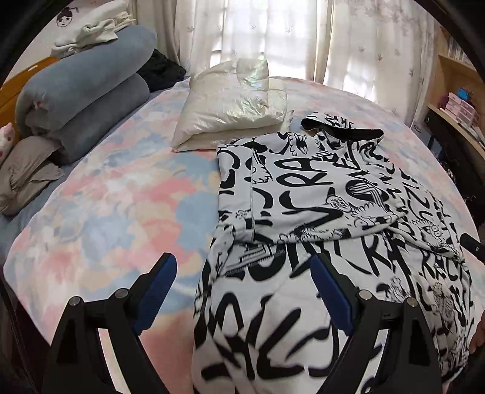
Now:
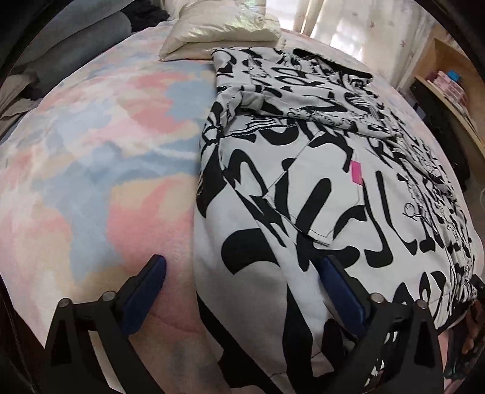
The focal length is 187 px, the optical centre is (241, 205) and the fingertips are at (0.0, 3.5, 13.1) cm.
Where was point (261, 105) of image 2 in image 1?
[252, 238]
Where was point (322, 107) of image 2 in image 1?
[314, 221]
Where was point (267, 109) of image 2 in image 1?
[259, 239]
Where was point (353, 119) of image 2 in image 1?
[347, 225]
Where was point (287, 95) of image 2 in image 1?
[278, 221]
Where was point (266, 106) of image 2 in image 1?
[258, 237]
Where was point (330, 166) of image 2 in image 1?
[304, 296]
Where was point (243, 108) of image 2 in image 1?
[237, 241]
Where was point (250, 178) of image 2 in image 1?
[231, 319]
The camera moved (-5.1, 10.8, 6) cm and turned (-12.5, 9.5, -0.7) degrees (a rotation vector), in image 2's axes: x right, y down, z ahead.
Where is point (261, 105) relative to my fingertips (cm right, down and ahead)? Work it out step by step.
Same point in image 1: (252, 238)
Lens distortion: too large to triangulate
Depth by eye ≈ 19.6 cm
Right of the camera ≈ 2.3 cm
Down from the camera ≈ -11.7 cm
From the fingertips = (right, down, depth) - fingertips = (2.3, -11.7, 19.6) - (0.0, 3.5, 13.1) = (2.3, -15.2, 6.5) cm
Between the fingers? no
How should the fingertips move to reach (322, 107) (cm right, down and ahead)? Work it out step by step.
Same point in image 1: (314, 221)
Lens distortion: too large to triangulate
Depth by eye ≈ 22.7 cm
Right of the camera ≈ 11.8 cm
Down from the camera ≈ -14.3 cm
From the fingertips = (right, down, depth) - fingertips = (11.8, -14.3, 22.7) - (0.0, 3.5, 13.1) = (11.8, -17.8, 9.6) cm
Between the fingers? no
